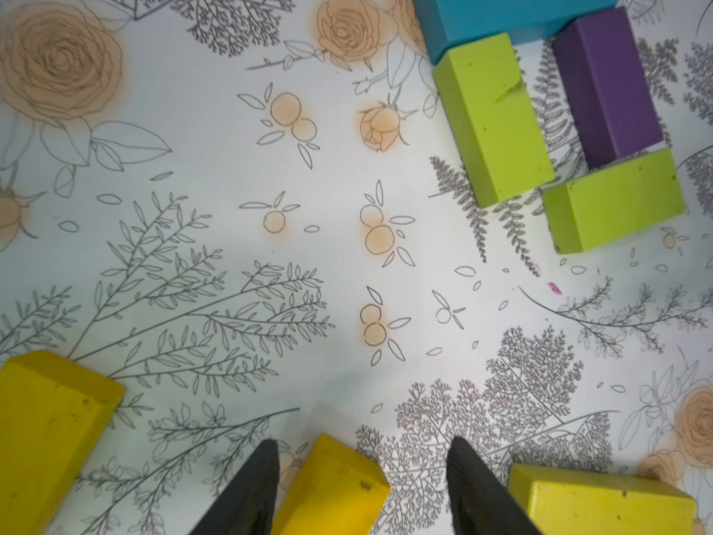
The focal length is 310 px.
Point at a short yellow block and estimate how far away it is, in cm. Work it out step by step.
Position in the image: (333, 490)
Opposite edges: (289, 490), (368, 533)
Apparent span = √((368 - 289)² + (533 - 490)²) = 90 px
Physical span ≈ 3.2 cm
Depth = focal length · physical span / apparent span = 310 · 3.2 / 90 = 11.0 cm
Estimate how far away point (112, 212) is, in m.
0.111
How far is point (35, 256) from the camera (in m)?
0.106
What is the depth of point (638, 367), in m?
0.157
